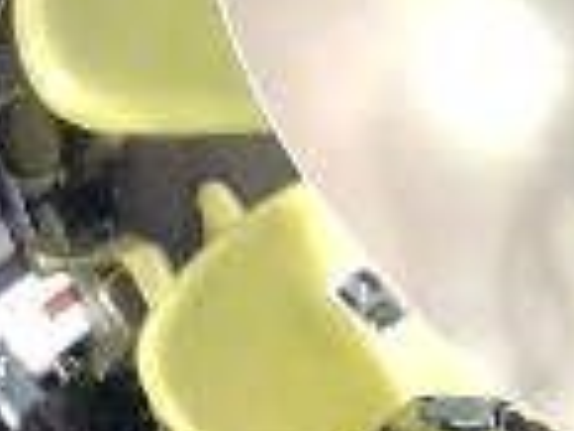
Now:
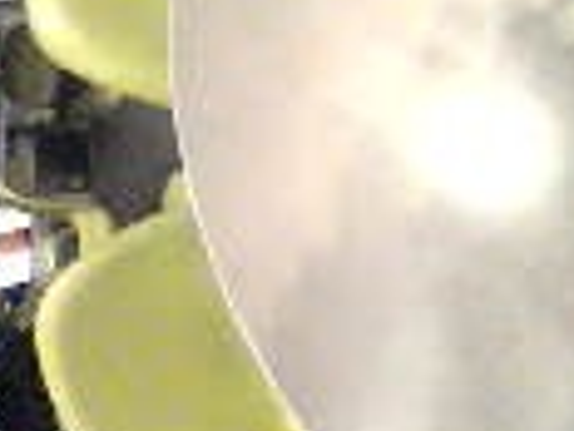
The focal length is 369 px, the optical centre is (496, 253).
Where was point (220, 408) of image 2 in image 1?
[327, 382]
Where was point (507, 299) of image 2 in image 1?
out of view
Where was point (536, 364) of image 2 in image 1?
out of view
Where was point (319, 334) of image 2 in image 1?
[483, 298]
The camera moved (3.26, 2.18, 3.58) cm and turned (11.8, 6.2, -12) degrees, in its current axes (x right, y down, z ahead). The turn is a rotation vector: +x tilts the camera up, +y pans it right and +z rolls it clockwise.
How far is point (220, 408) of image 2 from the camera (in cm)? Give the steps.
Same point in image 1: (327, 382)
Lens distortion: too large to triangulate
Depth by eye ≈ 52.2 cm
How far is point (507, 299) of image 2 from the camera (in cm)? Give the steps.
Same point in image 1: out of view, so can't triangulate
Depth by eye ≈ 9.8 cm
